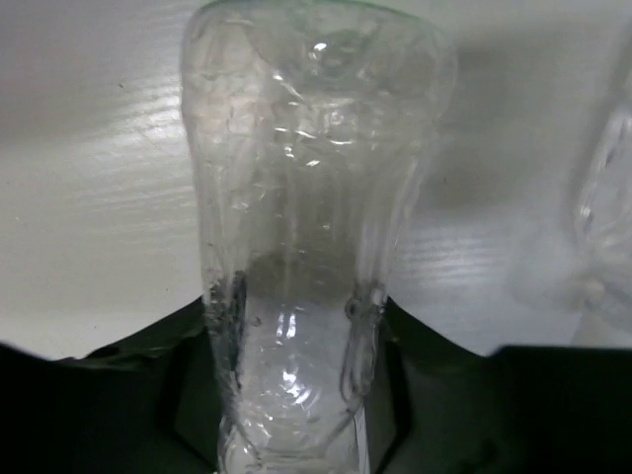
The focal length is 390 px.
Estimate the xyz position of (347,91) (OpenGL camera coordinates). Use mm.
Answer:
(10, 48, -124)

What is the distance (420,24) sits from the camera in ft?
0.416

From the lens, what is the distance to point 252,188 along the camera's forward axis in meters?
0.131

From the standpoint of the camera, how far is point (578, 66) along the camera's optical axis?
0.131m

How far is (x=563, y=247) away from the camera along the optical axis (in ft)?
0.495

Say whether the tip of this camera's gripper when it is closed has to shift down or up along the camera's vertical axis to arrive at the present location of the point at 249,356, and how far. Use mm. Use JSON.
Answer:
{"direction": "down", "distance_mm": 21}

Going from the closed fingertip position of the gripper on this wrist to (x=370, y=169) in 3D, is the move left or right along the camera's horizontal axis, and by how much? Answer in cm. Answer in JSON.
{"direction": "right", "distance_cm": 2.5}

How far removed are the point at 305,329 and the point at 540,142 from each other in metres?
0.107

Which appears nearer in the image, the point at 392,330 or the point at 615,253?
the point at 392,330

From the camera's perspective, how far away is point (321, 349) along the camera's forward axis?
0.127 metres

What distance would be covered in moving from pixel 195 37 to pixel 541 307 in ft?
0.549

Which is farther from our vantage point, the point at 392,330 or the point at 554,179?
the point at 554,179

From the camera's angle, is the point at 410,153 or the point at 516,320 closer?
the point at 410,153

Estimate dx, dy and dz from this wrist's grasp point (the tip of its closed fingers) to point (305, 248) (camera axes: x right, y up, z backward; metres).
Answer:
(0.002, 0.014, 0.014)

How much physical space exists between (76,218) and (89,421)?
0.121 meters

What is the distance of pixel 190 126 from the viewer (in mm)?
136

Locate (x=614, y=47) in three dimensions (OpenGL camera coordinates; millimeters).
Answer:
(100, 65, -129)

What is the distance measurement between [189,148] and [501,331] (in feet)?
0.477

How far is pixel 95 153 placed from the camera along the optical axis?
0.464ft

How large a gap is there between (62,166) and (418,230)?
136mm

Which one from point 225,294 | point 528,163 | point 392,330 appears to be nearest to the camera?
point 392,330

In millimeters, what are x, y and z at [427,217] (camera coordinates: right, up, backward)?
(42, 9, -148)

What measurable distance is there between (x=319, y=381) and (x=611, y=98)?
5.51 inches

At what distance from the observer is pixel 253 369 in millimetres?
125

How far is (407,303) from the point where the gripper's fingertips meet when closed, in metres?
0.046

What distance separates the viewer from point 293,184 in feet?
0.430

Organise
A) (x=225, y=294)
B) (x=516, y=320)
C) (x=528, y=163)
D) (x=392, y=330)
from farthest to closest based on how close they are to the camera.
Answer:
(x=516, y=320) > (x=528, y=163) > (x=225, y=294) > (x=392, y=330)
